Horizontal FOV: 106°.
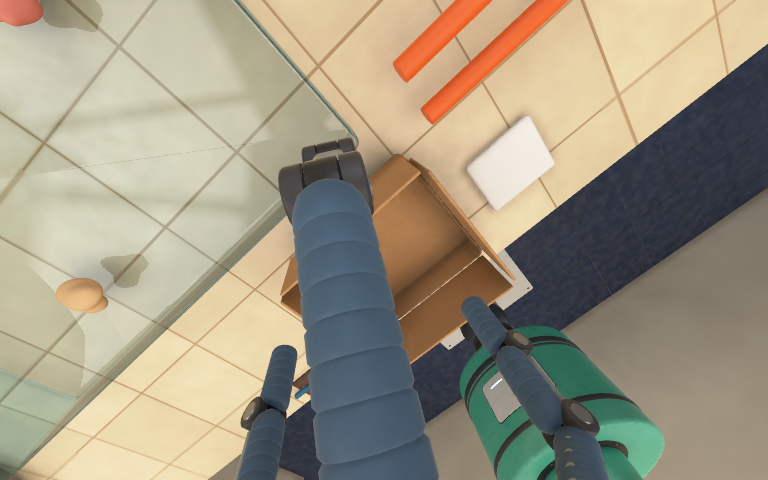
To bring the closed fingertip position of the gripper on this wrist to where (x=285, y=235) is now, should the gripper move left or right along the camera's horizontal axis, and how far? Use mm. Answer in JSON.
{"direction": "left", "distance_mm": 147}

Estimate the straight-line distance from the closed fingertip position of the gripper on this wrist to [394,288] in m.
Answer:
0.366

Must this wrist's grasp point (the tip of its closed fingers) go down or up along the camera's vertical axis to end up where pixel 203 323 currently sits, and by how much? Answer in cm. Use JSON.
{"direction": "down", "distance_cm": 12.0}

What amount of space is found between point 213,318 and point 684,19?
2.828 ft

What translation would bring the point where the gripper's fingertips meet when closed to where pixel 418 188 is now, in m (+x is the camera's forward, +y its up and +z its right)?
(0.286, 0.107, 0.064)

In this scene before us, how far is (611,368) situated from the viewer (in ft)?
5.212

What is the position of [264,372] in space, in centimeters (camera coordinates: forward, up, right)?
(57.4, -26.2, -23.6)

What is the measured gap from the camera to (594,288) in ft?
5.878

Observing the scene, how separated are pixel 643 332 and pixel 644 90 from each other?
5.603 ft

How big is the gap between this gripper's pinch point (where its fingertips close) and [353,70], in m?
0.326

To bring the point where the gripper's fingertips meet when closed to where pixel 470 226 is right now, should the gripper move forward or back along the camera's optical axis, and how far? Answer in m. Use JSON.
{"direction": "forward", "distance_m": 0.161}

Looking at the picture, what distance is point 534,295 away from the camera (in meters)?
1.742

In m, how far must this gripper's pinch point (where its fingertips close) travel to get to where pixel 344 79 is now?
0.321

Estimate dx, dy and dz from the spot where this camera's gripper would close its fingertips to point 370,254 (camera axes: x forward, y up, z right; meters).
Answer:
(-0.124, 0.023, 0.007)

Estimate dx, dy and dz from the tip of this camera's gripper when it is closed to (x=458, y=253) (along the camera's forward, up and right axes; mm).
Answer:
(324, 2, 137)

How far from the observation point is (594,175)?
1.642 ft

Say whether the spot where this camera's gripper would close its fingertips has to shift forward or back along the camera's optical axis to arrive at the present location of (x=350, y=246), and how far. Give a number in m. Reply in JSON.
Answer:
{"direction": "back", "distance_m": 0.126}

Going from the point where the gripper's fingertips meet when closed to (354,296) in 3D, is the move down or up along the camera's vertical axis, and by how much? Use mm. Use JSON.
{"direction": "up", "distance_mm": 17}

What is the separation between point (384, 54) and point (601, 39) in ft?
1.023

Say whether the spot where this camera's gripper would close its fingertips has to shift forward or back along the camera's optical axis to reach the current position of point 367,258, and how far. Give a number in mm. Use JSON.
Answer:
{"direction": "back", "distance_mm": 125}
